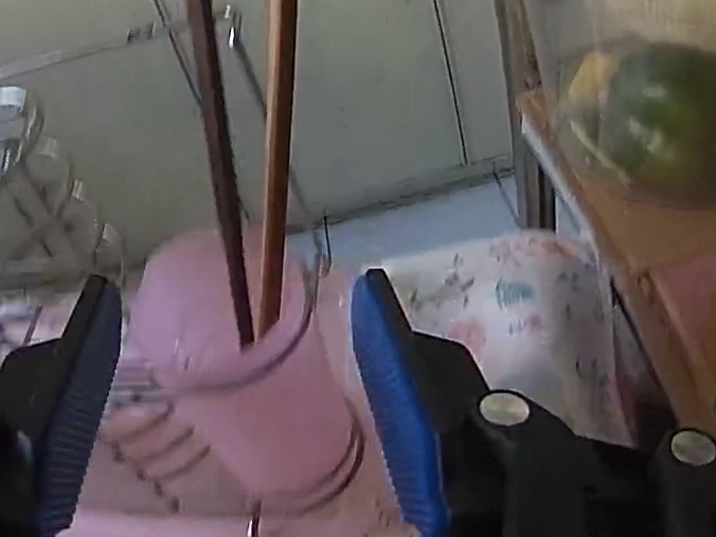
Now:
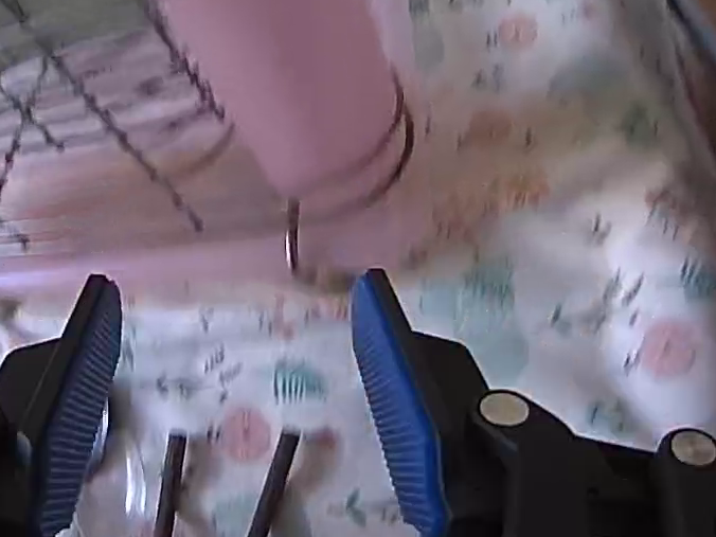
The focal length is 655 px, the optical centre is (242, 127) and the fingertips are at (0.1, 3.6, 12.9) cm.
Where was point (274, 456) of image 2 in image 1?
out of view
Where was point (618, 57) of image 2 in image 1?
[555, 368]
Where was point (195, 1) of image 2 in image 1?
[195, 401]
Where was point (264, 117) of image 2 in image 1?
[240, 454]
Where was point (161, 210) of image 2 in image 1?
[144, 494]
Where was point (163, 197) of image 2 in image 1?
[147, 488]
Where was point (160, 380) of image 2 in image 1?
out of view
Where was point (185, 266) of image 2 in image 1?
[161, 532]
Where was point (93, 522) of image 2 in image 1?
out of view
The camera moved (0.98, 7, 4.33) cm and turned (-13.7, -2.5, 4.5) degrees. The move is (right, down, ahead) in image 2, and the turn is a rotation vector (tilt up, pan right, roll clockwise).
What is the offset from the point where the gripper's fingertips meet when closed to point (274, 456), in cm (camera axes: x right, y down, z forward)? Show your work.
Same point in image 1: out of view, so can't triangulate
Depth ≈ 21.7 cm
Right of the camera ≈ 1.2 cm
Down from the camera ≈ 12.0 cm
Offset = (right, down, depth) - fingertips = (1.2, 12.0, 21.7) - (0.1, 3.6, 12.9) = (1.1, 8.4, 8.8) cm
Between the fingers? no
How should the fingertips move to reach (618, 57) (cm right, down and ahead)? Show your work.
Same point in image 1: (555, 368)
Lens distortion: too large to triangulate
Depth ≈ 25.4 cm
Right of the camera ≈ 16.6 cm
Down from the camera ≈ -3.1 cm
Offset = (right, down, depth) - fingertips = (16.6, -3.1, 25.4) - (0.1, 3.6, 12.9) = (16.5, -6.7, 12.5) cm
Between the fingers? no
